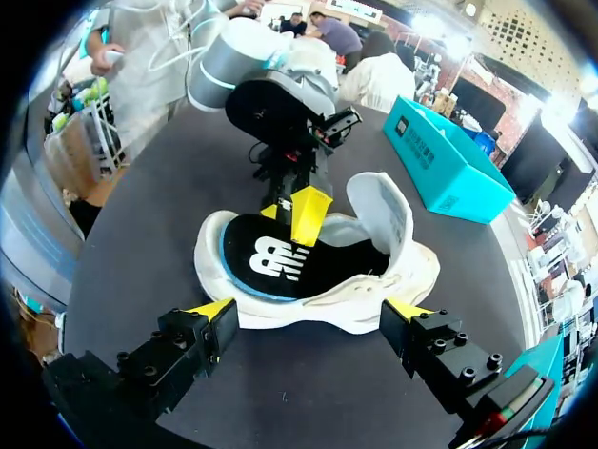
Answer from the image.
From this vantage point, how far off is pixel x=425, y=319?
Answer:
67 millimeters.
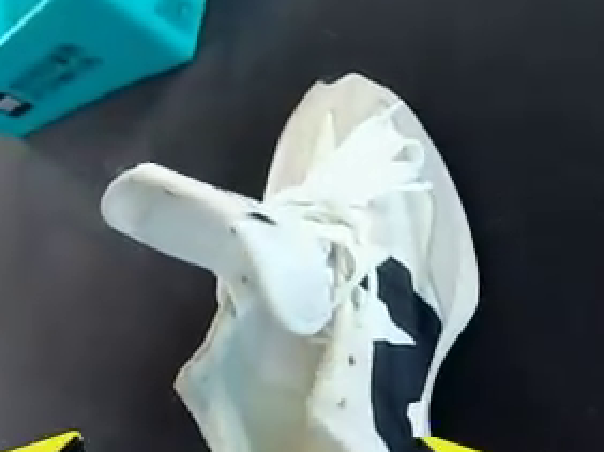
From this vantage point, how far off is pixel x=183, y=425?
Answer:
299 millimeters.
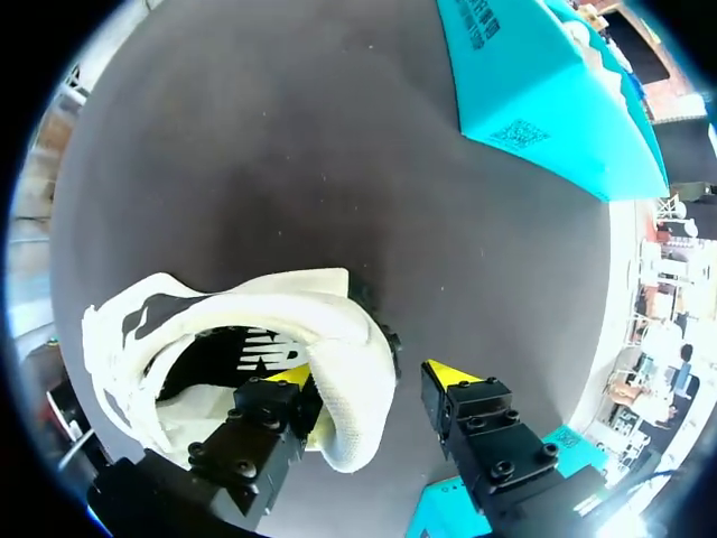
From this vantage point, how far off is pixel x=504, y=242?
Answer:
195 millimeters.
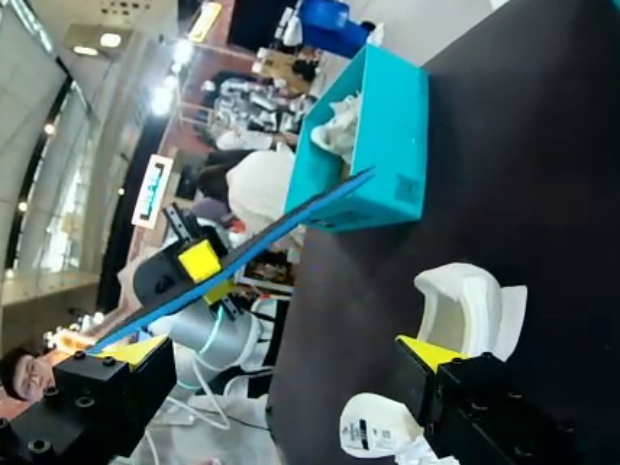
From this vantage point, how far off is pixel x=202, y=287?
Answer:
170 millimeters.
